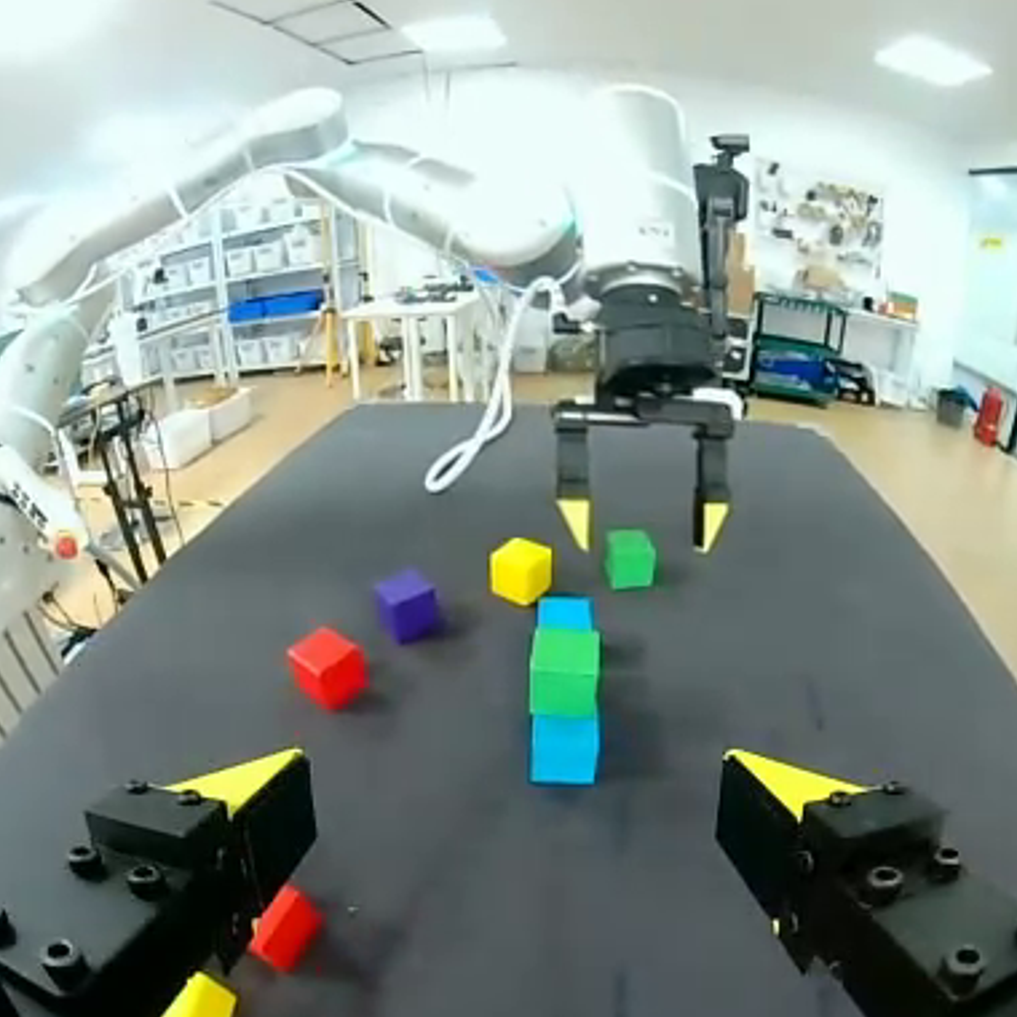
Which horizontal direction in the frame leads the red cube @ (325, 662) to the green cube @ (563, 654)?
right
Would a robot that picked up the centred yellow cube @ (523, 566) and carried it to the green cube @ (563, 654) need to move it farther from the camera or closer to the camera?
closer
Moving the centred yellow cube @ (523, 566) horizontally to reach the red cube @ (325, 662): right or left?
left
